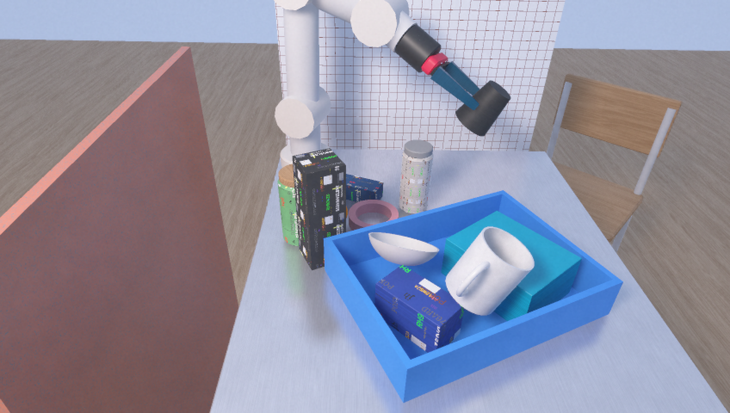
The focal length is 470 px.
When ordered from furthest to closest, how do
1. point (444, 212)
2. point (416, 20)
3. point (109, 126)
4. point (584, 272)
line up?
point (416, 20) → point (444, 212) → point (584, 272) → point (109, 126)

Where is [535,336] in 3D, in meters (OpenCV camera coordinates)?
(0.263, 0.201, 0.728)

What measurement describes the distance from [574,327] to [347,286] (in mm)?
377

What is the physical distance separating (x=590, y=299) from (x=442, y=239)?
0.994 ft

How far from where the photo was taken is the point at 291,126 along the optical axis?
1.098m

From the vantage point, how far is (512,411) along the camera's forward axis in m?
0.650

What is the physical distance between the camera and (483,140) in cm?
142.3

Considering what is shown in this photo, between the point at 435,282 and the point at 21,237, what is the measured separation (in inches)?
24.33

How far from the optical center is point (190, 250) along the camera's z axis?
1.145m

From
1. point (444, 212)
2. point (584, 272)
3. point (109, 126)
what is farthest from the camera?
point (444, 212)

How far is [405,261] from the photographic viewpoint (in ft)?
2.511

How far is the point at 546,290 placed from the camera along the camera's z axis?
2.455 feet

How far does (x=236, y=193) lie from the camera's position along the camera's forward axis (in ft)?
8.785

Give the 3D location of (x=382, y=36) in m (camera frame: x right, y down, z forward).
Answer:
(0.036, -0.349, 0.969)

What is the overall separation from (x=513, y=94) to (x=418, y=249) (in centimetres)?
71.3

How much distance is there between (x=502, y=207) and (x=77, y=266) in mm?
765

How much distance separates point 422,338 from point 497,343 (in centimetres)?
11.0

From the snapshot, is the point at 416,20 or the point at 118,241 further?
the point at 416,20

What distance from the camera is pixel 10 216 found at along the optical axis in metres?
0.556

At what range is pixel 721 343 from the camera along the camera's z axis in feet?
6.092

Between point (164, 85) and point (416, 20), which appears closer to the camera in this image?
point (164, 85)

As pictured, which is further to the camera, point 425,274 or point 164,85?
point 164,85

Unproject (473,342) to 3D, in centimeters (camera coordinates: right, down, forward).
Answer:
(15.0, 18.9, 65.3)
